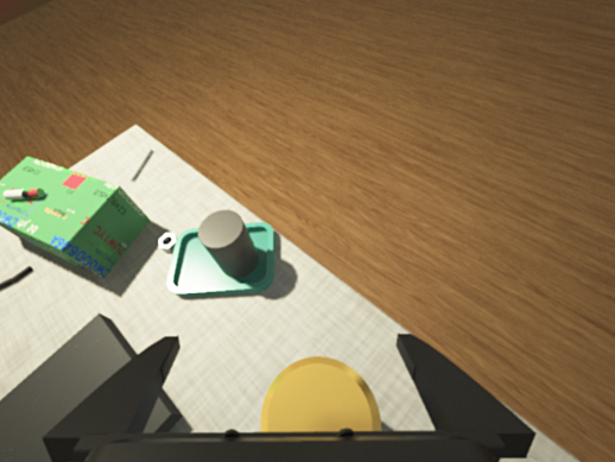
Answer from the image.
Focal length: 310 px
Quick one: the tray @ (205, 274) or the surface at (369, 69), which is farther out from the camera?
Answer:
The surface at (369, 69).
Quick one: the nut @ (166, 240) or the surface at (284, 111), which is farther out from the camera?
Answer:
The surface at (284, 111).
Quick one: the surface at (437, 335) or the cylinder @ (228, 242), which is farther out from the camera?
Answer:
The surface at (437, 335).
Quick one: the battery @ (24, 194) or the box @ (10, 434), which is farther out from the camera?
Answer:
The battery.
